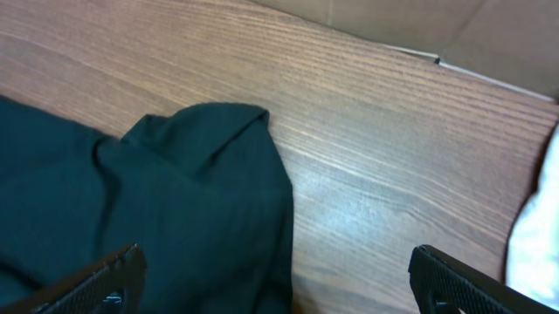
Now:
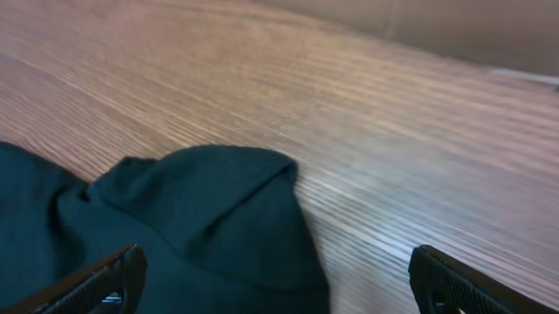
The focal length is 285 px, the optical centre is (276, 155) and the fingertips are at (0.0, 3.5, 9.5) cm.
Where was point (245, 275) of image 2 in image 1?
[239, 186]
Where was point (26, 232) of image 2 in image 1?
[75, 173]
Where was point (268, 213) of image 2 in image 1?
[252, 144]
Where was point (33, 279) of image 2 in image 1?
[85, 205]
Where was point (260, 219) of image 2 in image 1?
[247, 149]
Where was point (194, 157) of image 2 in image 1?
[198, 111]
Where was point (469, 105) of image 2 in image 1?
[378, 72]
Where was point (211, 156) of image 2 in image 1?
[210, 110]
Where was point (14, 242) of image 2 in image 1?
[66, 181]
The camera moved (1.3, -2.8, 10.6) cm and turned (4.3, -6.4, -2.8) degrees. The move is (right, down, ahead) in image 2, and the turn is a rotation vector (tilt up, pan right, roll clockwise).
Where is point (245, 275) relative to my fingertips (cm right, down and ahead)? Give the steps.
In image 1: (239, 186)
Lens distortion: small
Without the rotation = (239, 186) rotated by (-4.3, 6.4, 2.8) degrees = (269, 206)
Disparity in y = 206 − 275 = -69 px
Pixels from centre = 206 − 155 = 51 px
Depth = (focal length × move down − pixels from centre × move ahead) ÷ disparity = (285 × (-2.8) − 51 × 10.6) ÷ (-69) = (-798 − 540.6) ÷ (-69) = -1338.6 ÷ (-69) = 19.4 cm
Right of the camera = (x − centre x) × depth ÷ focal length = (245 − 276) × 19.4 ÷ 285 = -2.1 cm
Down from the camera = (y − centre y) × depth ÷ focal length = (275 − 155) × 19.4 ÷ 285 = 8.2 cm
From the fingertips = (right, down, depth) − fingertips = (-2.1, 8.2, 19.4) − (0.0, 3.5, 9.5) = (-2.1, 4.7, 9.9) cm
Would closing now pinch that exact spot? no
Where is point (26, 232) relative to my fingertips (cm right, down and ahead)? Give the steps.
In image 1: (75, 173)
Lens distortion: small
Without the rotation = (75, 173) rotated by (-4.3, 6.4, 2.8) degrees = (117, 184)
Disparity in x = 117 − 26 = 91 px
Pixels from centre = 117 − 276 = -159 px
Depth = (focal length × move right − pixels from centre × move ahead) ÷ disparity = (285 × 1.3 − (-159) × 10.6) ÷ 91 = (370.5 − (-1685.4)) ÷ 91 = 2055.9 ÷ 91 = 22.6 cm
Right of the camera ≈ -20.2 cm
Down from the camera ≈ 6.2 cm
From the fingertips = (right, down, depth) − fingertips = (-20.2, 6.2, 22.6) − (0.0, 3.5, 9.5) = (-20.2, 2.7, 13.1) cm
Would closing now pinch that exact spot? no
